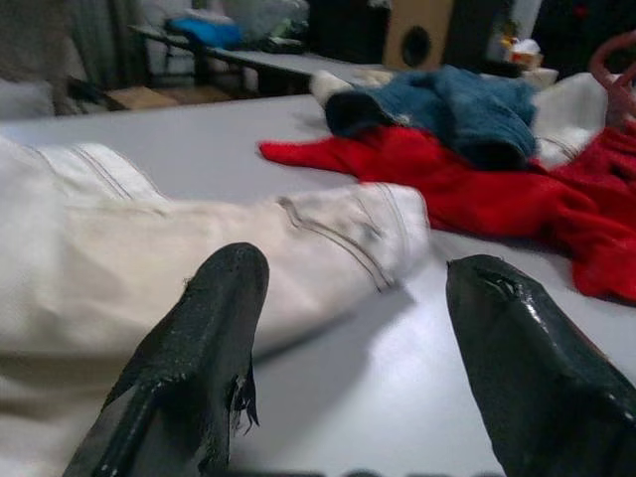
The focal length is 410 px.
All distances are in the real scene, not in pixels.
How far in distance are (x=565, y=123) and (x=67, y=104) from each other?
1209 mm

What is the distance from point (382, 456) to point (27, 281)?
15.2cm

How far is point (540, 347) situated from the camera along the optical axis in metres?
0.065

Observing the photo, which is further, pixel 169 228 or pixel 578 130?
pixel 578 130

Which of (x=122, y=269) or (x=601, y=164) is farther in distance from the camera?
(x=601, y=164)

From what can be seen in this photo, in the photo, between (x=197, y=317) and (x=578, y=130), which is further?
(x=578, y=130)

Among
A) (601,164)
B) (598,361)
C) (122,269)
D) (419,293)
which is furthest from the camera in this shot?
(601,164)

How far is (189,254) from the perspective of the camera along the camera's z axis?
0.785ft

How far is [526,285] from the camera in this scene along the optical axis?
0.076m

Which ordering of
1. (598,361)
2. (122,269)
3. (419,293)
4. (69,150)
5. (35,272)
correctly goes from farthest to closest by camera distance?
(69,150)
(419,293)
(122,269)
(35,272)
(598,361)

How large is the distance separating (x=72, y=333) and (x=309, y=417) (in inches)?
4.23

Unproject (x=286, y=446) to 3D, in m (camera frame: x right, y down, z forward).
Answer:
(-0.014, 0.089, 0.173)

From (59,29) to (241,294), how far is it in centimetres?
131.4

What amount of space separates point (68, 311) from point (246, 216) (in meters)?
0.167

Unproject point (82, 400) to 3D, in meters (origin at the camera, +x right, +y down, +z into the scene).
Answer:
(-0.088, 0.060, 0.148)

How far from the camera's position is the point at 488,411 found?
0.265 ft

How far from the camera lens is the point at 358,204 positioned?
26.4 centimetres

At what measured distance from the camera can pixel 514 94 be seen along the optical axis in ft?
1.491

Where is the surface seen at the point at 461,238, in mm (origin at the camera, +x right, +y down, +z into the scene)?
(124, -1, 354)

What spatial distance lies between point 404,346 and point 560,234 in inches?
7.67

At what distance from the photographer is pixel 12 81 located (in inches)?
42.79

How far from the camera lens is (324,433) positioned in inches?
7.09

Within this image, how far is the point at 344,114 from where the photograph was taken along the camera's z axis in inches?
19.30
